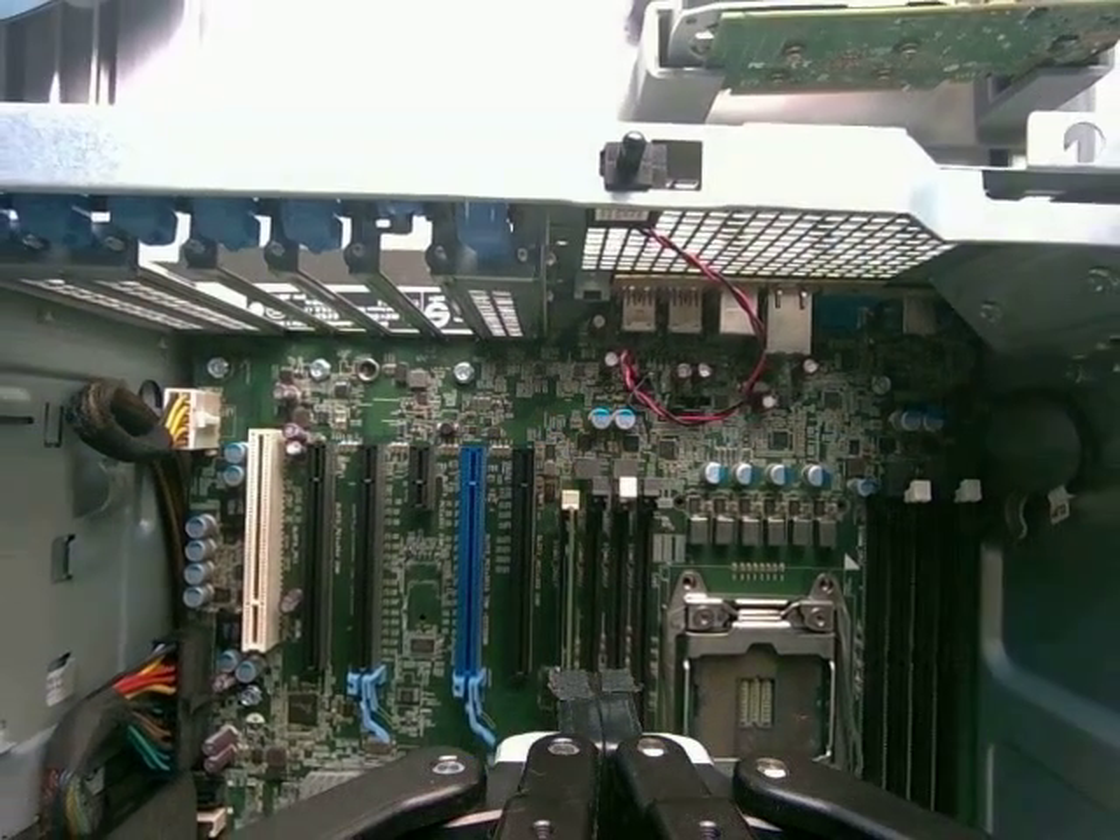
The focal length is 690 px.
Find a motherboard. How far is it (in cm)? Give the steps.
Pixel: (438, 525)
Opposite edges: (192, 582), (862, 534)
Span in pixels = √((862 - 192)² + (582 - 534)²) = 672 px
Actual span ≈ 27.1 cm
Depth = focal length · actual span / span in pixels = 690 · 27.1 / 672 = 27.8 cm
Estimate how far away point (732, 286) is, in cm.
25.2
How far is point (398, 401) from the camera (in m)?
0.28
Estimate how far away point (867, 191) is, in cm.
13.3
